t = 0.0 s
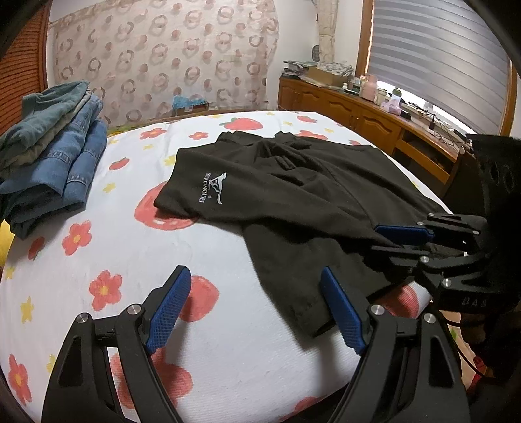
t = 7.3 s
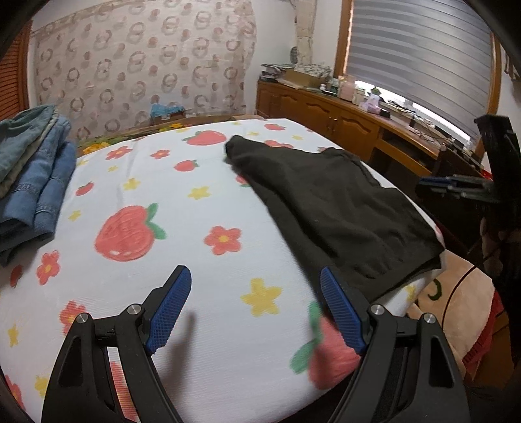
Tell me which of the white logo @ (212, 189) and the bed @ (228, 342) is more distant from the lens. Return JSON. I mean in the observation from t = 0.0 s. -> {"value": "white logo"}
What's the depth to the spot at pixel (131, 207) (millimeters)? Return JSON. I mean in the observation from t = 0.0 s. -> {"value_mm": 179}
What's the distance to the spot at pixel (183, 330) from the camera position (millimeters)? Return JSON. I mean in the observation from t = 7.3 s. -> {"value_mm": 118}
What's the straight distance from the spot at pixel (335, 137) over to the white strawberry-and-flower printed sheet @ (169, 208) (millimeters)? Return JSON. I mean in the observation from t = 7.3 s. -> {"value_mm": 1462}
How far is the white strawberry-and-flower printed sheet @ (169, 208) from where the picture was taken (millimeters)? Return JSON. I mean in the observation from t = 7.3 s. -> {"value_mm": 205}
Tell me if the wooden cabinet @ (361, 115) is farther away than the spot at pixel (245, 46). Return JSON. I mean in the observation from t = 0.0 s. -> {"value": false}
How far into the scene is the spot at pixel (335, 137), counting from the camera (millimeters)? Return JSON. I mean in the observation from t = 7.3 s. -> {"value_mm": 1342}
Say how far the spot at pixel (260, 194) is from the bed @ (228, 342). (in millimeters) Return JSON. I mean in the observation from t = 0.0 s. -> {"value_mm": 119}
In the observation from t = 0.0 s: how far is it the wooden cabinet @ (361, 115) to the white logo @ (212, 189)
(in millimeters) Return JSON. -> {"value_mm": 1473}
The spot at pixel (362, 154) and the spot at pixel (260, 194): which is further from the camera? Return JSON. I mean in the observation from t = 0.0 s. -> {"value": "spot at pixel (362, 154)"}
